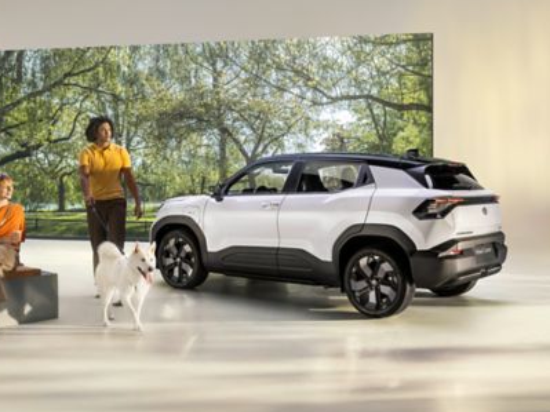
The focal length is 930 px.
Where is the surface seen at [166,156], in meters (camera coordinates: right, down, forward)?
(-1.95, -0.89, 16.85)

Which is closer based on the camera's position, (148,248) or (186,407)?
(186,407)

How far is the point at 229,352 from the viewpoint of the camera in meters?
6.54

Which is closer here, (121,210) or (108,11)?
(121,210)

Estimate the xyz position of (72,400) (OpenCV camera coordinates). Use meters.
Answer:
(-1.11, 1.06, 5.14)

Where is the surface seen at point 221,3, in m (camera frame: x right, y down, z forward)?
(-0.96, -3.64, 16.83)

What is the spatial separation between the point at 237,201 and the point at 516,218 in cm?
748

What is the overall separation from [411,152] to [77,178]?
33.7 ft

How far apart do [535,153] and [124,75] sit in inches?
295

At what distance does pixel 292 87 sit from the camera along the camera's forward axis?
16026 millimetres

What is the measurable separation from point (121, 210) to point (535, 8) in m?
8.80

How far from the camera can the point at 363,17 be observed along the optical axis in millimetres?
15762

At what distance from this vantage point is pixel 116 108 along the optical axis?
17314mm

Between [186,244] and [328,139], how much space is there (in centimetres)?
651

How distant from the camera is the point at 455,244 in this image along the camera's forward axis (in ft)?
25.2

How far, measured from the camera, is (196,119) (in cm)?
1671

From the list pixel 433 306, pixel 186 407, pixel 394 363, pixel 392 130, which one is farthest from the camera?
pixel 392 130

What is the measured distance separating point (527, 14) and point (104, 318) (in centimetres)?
994

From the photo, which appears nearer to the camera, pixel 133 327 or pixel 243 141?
pixel 133 327

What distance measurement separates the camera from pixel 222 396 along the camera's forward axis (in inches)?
205

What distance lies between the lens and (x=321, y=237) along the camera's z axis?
26.9 feet

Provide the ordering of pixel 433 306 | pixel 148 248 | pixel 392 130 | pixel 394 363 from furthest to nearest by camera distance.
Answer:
pixel 392 130 > pixel 433 306 > pixel 148 248 > pixel 394 363

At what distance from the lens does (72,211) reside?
17.4 metres
